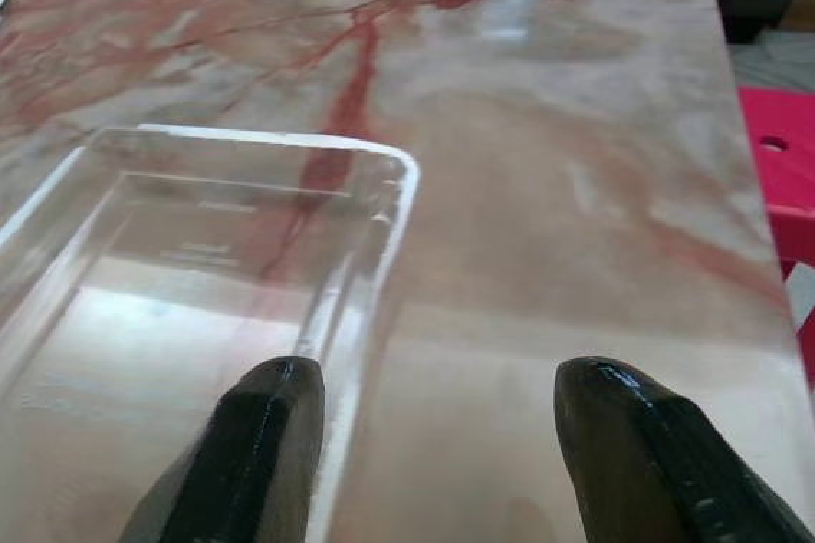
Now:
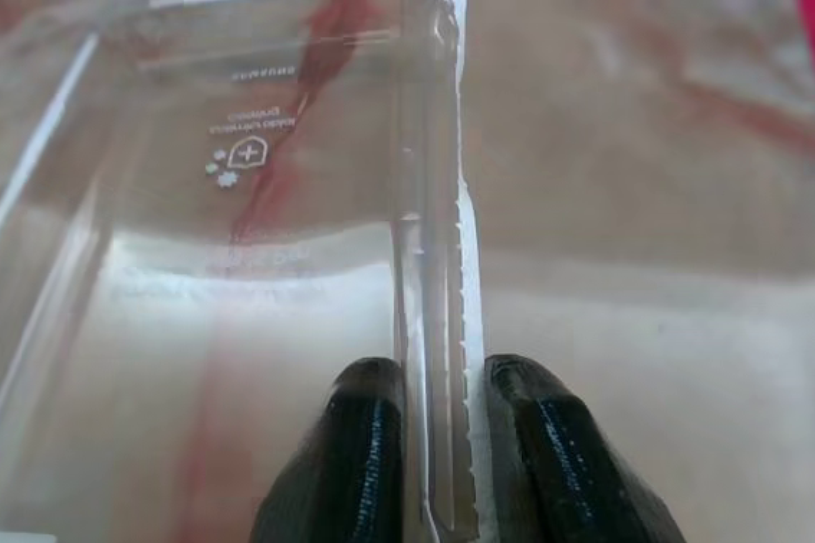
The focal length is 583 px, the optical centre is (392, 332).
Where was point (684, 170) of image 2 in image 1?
[648, 305]
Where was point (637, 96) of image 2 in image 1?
[607, 232]
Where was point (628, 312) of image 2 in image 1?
hidden
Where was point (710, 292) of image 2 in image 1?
hidden
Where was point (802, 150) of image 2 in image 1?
[754, 292]
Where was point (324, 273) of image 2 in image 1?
hidden
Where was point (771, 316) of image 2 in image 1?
hidden
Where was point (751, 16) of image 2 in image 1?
[709, 164]
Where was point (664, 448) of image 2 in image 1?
out of view
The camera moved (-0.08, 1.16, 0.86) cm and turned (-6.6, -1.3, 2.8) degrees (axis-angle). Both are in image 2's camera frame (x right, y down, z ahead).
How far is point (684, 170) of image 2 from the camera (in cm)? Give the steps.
Match in image 1: (648, 305)
Lens distortion: small
Without the rotation = (648, 305) rotated by (6.6, 1.3, -2.8) degrees = (664, 223)
Disparity in y = 223 - 170 = 53 px
Pixels from centre = 223 - 332 = -109 px
Depth = (focal length * move down - pixels from centre * move ahead) / disparity = (583 * 1.16 - (-109) * 0.86) / 53 = (676.28 - (-93.74)) / 53 = 770.02 / 53 = 14.5 cm
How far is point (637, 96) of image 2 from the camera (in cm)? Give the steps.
Match in image 1: (607, 232)
Lens distortion: small
Without the rotation = (607, 232) rotated by (6.6, 1.3, -2.8) degrees = (621, 149)
Disparity in y = 149 - 96 = 53 px
Pixels from centre = 149 - 332 = -183 px
Depth = (focal length * move down - pixels from centre * move ahead) / disparity = (583 * 1.16 - (-183) * 0.86) / 53 = (676.28 - (-157.38)) / 53 = 833.66 / 53 = 15.7 cm
